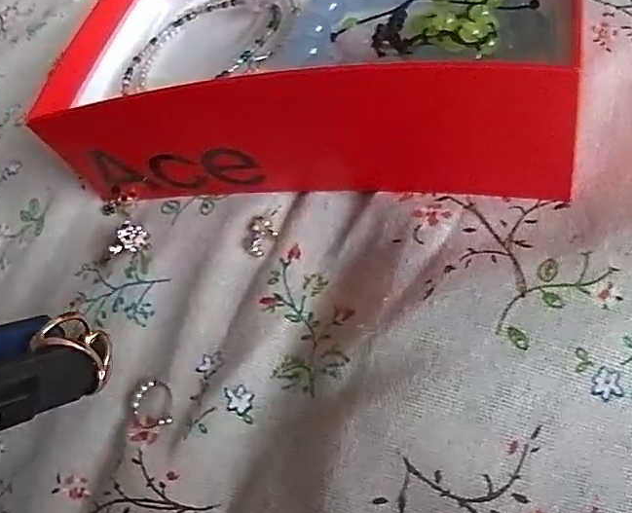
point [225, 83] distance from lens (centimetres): 16.5
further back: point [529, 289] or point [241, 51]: point [241, 51]
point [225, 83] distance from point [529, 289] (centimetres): 10.3
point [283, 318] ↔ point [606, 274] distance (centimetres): 9.8
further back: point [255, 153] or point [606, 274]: point [255, 153]
